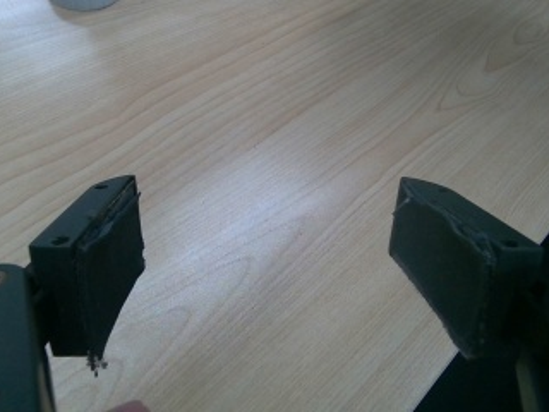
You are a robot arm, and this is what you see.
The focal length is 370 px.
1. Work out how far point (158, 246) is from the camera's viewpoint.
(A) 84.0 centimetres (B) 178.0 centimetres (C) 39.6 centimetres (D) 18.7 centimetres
D
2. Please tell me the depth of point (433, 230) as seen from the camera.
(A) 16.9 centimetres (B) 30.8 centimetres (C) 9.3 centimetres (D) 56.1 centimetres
C
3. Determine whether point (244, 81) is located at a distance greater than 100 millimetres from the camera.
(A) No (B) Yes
B
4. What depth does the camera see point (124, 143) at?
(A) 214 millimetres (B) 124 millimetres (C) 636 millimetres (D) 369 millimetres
A
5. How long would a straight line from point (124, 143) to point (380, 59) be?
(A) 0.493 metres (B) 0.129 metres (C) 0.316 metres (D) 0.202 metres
D
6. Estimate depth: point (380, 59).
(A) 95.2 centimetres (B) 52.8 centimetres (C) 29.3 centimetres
C
